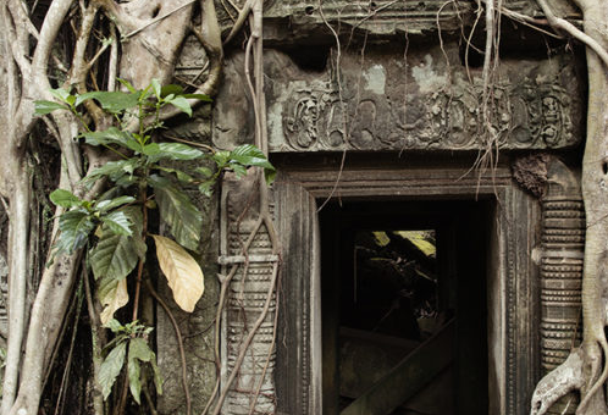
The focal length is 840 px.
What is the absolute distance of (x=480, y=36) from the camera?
3268mm

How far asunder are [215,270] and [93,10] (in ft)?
3.67

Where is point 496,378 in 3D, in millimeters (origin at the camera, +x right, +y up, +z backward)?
(816, -723, -3552)

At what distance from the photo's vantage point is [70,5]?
128 inches

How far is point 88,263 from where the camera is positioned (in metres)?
3.26

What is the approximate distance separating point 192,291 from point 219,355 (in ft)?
1.23

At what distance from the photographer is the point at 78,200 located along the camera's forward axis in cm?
305

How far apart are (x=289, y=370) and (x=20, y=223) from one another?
1196 mm

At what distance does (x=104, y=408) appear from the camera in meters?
3.26

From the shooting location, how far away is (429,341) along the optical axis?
5714mm

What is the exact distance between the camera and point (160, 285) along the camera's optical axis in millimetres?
3382

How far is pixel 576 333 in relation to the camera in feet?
10.6

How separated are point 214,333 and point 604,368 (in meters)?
1.49

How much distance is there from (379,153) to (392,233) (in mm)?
4813

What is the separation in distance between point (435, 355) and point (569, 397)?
257cm

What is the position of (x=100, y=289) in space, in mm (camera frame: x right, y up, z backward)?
(-741, -298, -3184)

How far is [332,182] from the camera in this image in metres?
3.45

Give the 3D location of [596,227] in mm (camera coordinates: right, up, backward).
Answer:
(1103, -77, -3100)
